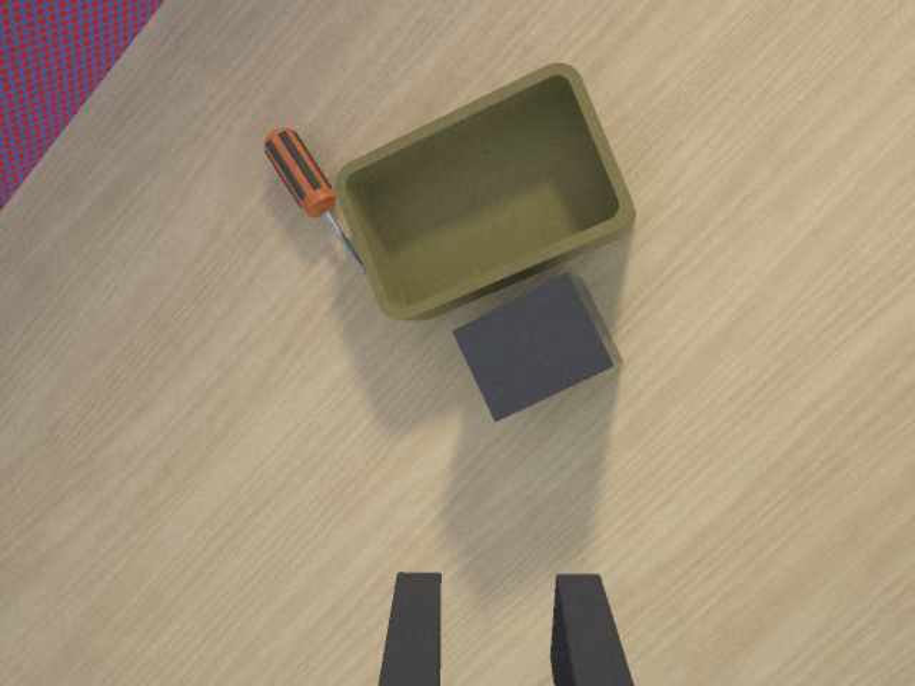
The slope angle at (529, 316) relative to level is 0 deg.
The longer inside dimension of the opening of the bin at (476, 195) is 14 centimeters.
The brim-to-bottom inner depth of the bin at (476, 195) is 3 centimeters.
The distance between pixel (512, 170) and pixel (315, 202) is 12 centimeters.
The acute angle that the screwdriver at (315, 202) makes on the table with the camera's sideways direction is 56 deg.
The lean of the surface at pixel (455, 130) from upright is 1 deg.
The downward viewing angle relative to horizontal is 75 deg.
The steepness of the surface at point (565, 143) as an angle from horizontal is 0 deg.
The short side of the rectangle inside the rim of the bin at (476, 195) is 8 centimeters.
